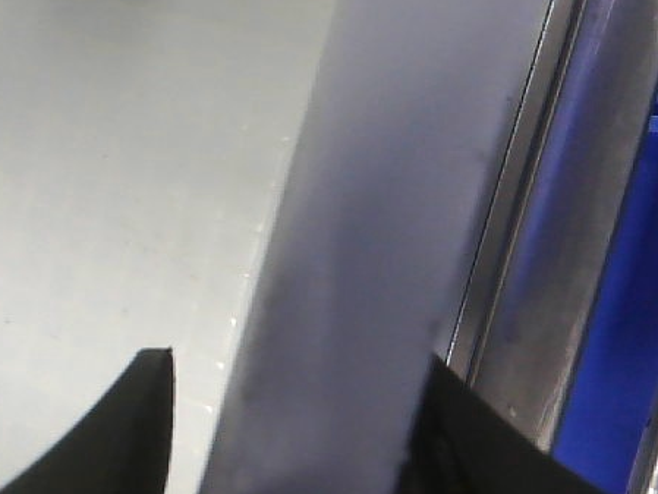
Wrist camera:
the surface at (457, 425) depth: 9.0 cm
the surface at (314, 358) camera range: 8.0 cm
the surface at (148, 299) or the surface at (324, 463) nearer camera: the surface at (324, 463)
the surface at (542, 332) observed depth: 26.5 cm
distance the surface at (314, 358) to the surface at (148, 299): 21.7 cm
